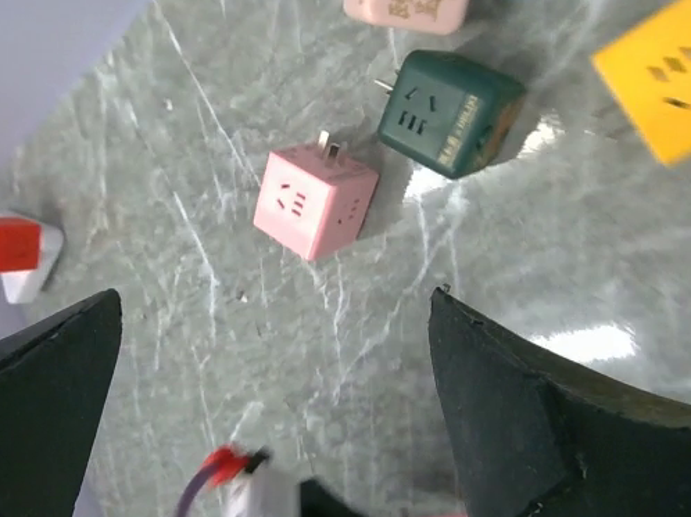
Would the centre of the photo get closer to the dark green cube-shaped socket if the dark green cube-shaped socket were nudged slightly rightward?

No

If the dark green cube-shaped socket is towed to the left on screen, is it being pulled toward the pink plug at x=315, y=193?

Yes

